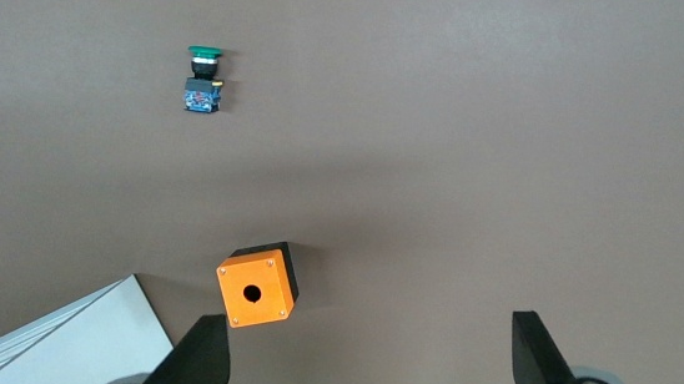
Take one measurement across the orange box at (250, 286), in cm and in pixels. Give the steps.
Real size ≈ 8.9 cm
Edges: (221, 292), (295, 278)
Apparent size = √((295 − 221)² + (292 − 278)²) = 75 px
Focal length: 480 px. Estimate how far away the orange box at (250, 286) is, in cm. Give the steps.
Distance from the camera = focal length × real size / apparent size = 480 × 8.9 / 75 = 57.0 cm
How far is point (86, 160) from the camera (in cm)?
62.0
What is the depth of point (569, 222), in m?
0.621
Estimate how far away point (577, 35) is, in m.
0.589
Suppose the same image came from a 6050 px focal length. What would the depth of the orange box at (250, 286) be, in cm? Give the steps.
Distance from the camera = focal length × real size / apparent size = 6050 × 8.9 / 75 = 717.9 cm
